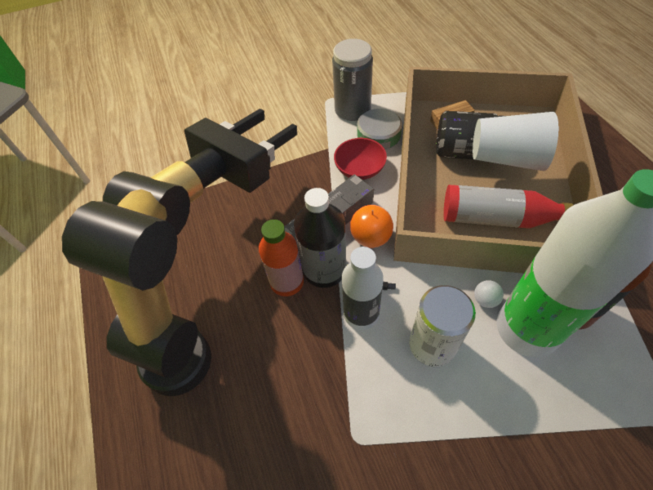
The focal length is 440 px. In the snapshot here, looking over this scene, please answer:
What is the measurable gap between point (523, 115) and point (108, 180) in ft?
5.768

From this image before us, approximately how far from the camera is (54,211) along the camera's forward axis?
1822 mm

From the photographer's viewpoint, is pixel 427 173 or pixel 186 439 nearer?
pixel 186 439

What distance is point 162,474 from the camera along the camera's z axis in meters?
0.547

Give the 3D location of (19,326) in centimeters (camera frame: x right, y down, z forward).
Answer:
(-108.2, 28.7, 153.7)

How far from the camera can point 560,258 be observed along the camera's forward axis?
0.440 meters

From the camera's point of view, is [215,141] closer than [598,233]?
No

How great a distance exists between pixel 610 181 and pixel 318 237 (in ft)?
1.816

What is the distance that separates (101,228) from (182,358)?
21.1 centimetres

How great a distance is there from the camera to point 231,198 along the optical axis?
790 mm

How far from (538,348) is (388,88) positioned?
5.939 feet

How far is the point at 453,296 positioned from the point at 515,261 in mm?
183

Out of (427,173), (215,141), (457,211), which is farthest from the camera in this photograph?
(427,173)

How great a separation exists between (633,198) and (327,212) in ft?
1.058

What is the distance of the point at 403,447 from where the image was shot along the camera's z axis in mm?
548

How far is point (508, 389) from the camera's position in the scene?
22.81 inches

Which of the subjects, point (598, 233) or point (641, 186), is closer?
point (641, 186)

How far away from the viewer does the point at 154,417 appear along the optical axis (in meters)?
0.585

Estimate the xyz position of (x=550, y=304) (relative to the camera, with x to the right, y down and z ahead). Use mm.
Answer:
(251, 66, 488)

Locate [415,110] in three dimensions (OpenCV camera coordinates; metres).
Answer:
(0.180, -0.273, 0.885)

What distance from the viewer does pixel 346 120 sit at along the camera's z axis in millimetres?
885

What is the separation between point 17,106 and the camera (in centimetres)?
150.9

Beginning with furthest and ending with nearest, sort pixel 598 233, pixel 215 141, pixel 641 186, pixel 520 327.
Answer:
pixel 215 141 > pixel 520 327 > pixel 598 233 > pixel 641 186
